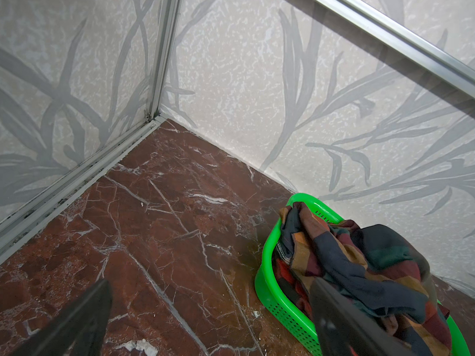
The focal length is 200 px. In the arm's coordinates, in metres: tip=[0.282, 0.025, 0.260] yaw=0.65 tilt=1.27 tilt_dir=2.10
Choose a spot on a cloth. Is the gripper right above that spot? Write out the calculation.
Cloth: pixel (383, 283)
Spot straight below the gripper: below the picture
Offset right in the picture ~ 0.296 m
Offset up in the picture ~ 0.066 m
Picture right, in the arm's axes = (cos(yaw), sin(yaw)) = (cos(0.65), sin(0.65)) = (0.796, 0.605)
Picture up, in the arm's axes = (-sin(yaw), cos(yaw)) = (-0.605, 0.796)
Move = offset right * picture right + offset up * picture up = 0.296 * (0.796, 0.605) + 0.066 * (-0.605, 0.796) = (0.196, 0.232) m
New position = tip + move = (0.282, 0.025) + (0.196, 0.232) = (0.478, 0.257) m
Length of the move = sqrt(0.196**2 + 0.232**2) = 0.304 m
Lined up (within 0.02 m)? 0.304 >= 0.02, so no
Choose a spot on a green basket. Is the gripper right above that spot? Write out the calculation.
Green basket: pixel (286, 308)
Spot straight below the gripper: below the picture
Offset right in the picture ~ 0.179 m
Offset up in the picture ~ 0.044 m
Picture right, in the arm's axes = (cos(yaw), sin(yaw)) = (cos(0.65), sin(0.65)) = (0.796, 0.605)
Picture up, in the arm's axes = (-sin(yaw), cos(yaw)) = (-0.605, 0.796)
Move = offset right * picture right + offset up * picture up = 0.179 * (0.796, 0.605) + 0.044 * (-0.605, 0.796) = (0.116, 0.143) m
New position = tip + move = (0.282, 0.025) + (0.116, 0.143) = (0.398, 0.168) m
Length of the move = sqrt(0.116**2 + 0.143**2) = 0.184 m
Lined up (within 0.02 m)? 0.184 >= 0.02, so no
